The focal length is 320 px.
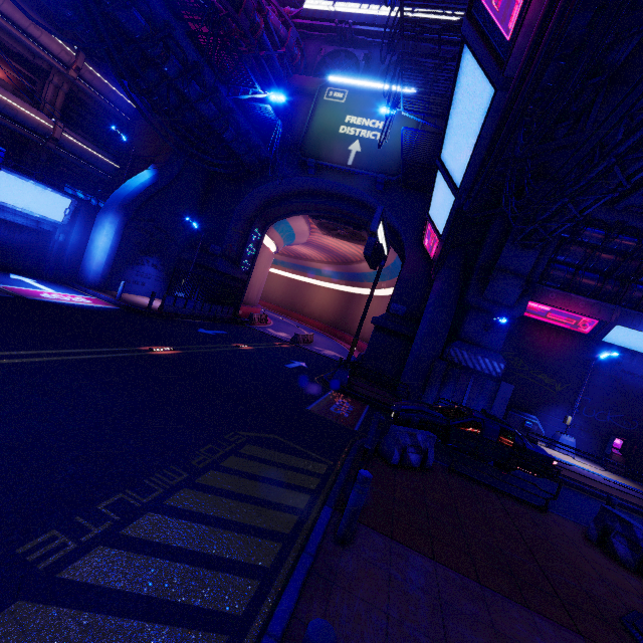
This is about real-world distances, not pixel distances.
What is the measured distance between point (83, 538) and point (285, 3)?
1452 inches

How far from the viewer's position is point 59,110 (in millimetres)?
21109

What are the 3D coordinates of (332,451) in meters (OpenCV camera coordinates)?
(0.27, 3.36, 8.31)

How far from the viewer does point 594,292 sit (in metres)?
18.6

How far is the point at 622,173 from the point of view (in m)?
8.95

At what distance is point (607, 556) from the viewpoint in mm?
7363

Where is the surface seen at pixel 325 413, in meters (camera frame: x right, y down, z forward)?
(0.12, 3.22, 11.25)

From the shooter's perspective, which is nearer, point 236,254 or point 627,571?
point 627,571

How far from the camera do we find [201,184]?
24.3 meters

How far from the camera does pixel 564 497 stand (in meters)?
11.1

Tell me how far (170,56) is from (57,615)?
1903 cm

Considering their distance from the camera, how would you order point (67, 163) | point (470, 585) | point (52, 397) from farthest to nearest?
point (67, 163), point (52, 397), point (470, 585)

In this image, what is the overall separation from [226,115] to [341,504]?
65.4 feet

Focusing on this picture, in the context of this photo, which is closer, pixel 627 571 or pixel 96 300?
pixel 627 571

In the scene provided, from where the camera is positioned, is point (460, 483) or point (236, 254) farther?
point (236, 254)

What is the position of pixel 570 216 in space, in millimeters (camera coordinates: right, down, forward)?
(9221, -3893, 11922)

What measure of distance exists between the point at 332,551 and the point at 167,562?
2.15m

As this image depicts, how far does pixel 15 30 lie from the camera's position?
57.7 ft

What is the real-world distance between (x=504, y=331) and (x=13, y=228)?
26462 mm

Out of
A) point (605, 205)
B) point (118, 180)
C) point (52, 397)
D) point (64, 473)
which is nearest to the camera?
point (64, 473)

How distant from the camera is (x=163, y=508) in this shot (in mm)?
4504

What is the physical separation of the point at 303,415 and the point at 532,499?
7.49m

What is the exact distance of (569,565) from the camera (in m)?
6.39
